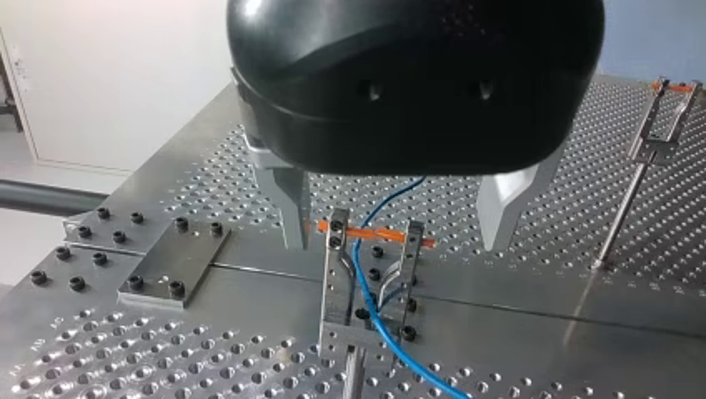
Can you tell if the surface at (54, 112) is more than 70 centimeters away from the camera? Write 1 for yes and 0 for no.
1
